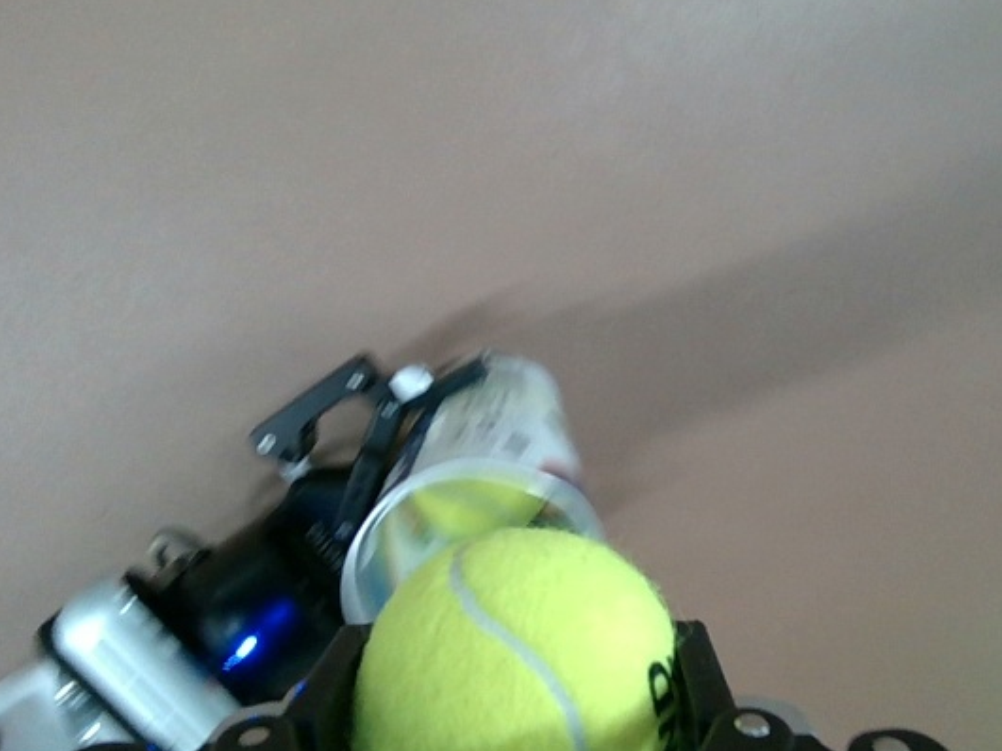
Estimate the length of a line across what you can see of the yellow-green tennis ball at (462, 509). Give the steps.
Real size ≈ 4.2 cm
Endpoints: (414, 509), (540, 509)
Apparent size = 540 - 414 = 126 px
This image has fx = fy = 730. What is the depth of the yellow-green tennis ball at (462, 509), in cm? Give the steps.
Distance = focal length × real size / apparent size = 730 × 4.2 / 126 = 24.3 cm
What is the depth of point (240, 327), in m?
0.39
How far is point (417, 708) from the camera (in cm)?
11.6
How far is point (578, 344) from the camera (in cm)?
40.9
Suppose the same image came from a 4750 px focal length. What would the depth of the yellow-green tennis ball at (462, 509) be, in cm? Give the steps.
Distance = focal length × real size / apparent size = 4750 × 4.2 / 126 = 158.3 cm
